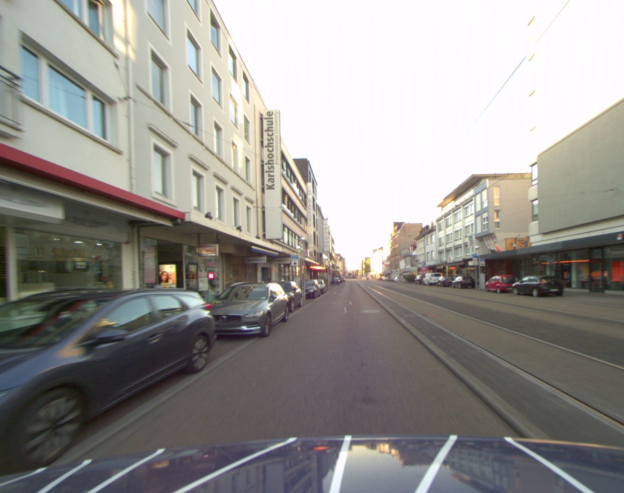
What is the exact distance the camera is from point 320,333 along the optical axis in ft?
30.2

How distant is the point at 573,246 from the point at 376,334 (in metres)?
18.7

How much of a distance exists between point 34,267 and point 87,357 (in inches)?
375

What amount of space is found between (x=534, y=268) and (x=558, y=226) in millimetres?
5109

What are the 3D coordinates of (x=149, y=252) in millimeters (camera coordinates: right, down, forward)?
(-5400, 280, 11326)

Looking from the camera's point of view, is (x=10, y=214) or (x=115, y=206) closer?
(x=10, y=214)

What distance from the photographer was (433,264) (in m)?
57.0

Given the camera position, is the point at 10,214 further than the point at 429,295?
No

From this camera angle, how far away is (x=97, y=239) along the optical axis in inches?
352

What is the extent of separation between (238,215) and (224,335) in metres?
13.2

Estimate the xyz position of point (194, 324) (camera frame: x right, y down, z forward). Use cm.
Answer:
(-197, 134, 549)

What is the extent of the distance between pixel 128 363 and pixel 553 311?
1499 centimetres

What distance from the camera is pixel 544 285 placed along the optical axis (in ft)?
60.1

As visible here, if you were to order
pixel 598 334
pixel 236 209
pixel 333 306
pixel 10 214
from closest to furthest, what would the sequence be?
pixel 10 214 < pixel 598 334 < pixel 333 306 < pixel 236 209

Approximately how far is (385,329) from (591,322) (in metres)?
6.36

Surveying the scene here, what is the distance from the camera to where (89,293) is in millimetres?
10300

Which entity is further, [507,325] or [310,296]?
[310,296]

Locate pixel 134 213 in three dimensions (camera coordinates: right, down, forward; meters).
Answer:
(-4.48, -0.78, 8.77)

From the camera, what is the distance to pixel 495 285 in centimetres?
2450

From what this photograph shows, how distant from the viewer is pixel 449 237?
52399 mm

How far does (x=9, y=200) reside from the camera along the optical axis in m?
6.04

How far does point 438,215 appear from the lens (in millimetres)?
56617

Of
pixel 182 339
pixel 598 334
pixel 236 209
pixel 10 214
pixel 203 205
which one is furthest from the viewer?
pixel 236 209
